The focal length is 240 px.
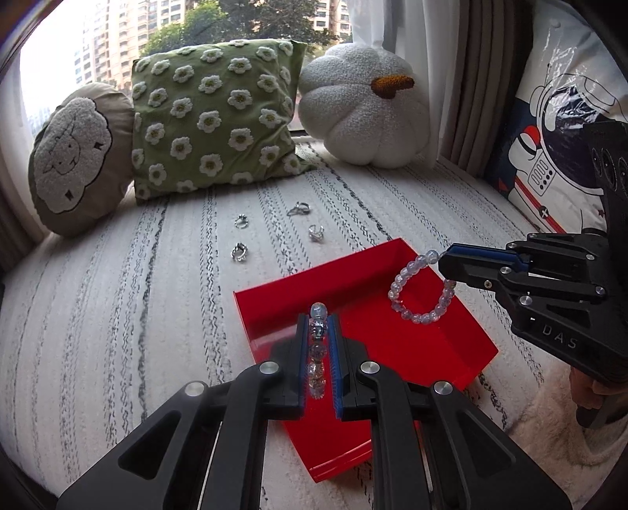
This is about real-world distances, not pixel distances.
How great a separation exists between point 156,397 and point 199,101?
1.587ft

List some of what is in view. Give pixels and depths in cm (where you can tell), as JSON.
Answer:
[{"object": "striped white cushion", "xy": [117, 314], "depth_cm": 24.4}, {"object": "beaded bracelet", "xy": [317, 353]}]

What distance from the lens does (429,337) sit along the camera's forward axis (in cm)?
24.1

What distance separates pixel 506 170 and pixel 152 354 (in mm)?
821

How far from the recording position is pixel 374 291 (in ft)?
0.93

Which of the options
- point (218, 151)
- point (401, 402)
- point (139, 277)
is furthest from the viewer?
point (218, 151)

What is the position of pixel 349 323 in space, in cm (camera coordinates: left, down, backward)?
(-4.0, 6.8, -25.4)

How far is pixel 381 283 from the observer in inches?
11.49

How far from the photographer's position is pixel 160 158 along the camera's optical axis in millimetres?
373

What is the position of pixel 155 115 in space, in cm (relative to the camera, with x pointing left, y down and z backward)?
(31.6, -29.2, -34.1)

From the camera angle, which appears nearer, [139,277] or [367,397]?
[367,397]

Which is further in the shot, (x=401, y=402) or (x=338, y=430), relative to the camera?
(x=338, y=430)

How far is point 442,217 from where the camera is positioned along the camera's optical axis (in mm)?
407

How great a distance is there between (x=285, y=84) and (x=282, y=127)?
4.70 inches

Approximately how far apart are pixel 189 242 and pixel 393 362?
1.074ft

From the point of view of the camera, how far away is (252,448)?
0.149ft

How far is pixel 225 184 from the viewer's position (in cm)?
46.4

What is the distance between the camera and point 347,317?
0.26 metres
